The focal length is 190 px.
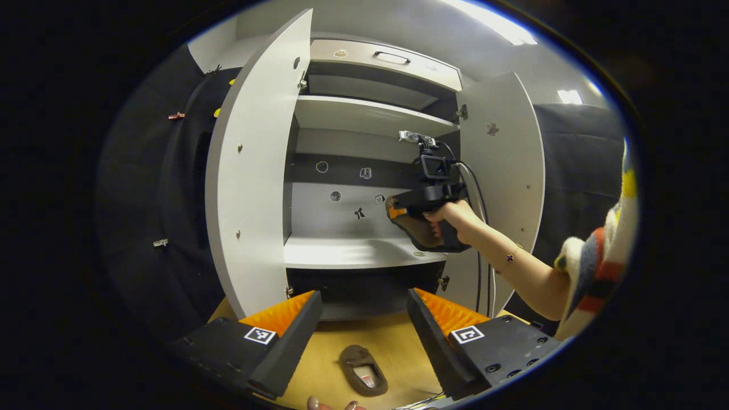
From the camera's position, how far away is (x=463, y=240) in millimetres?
268

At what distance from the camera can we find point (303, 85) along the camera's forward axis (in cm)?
33.8

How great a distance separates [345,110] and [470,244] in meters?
0.488

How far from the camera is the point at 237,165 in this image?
156 millimetres

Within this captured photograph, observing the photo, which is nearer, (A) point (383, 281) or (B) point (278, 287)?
(B) point (278, 287)

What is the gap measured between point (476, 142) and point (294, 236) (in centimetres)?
67.3

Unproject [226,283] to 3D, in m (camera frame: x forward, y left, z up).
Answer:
(0.137, 0.145, -0.089)

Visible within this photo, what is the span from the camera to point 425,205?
12.49 inches

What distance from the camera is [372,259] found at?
471 mm

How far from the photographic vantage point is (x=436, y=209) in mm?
313

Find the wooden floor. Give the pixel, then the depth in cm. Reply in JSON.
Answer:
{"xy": [393, 342], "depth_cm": 43.1}

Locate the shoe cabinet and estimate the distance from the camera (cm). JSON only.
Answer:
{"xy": [364, 113], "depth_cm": 46.9}

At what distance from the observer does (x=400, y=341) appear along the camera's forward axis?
43.5 centimetres

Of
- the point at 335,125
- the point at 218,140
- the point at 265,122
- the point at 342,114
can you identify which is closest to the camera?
the point at 218,140

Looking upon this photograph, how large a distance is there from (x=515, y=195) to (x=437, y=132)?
39.0 cm

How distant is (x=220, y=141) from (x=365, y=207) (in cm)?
61.9

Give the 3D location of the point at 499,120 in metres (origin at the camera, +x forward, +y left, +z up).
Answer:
(0.304, -0.335, 0.251)

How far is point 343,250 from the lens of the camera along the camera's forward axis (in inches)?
20.38

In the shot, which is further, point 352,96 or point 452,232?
point 352,96
